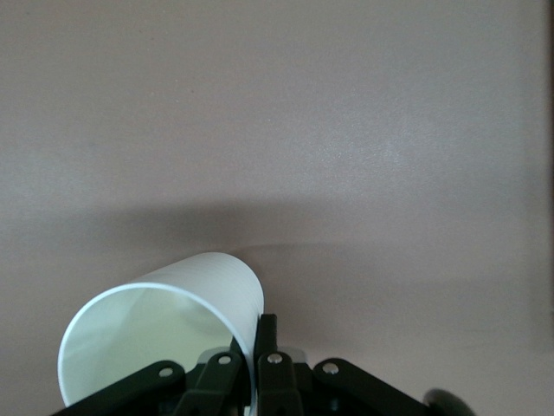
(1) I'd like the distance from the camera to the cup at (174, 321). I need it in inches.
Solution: 7.7
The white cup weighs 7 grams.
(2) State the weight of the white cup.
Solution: The white cup weighs 7 grams.
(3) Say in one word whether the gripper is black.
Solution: Yes
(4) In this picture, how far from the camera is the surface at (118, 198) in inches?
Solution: 8.6
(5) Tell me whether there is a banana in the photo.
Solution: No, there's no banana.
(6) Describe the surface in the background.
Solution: A plain, smooth greyish-beige surface.
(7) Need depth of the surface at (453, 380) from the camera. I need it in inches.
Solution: 8.6
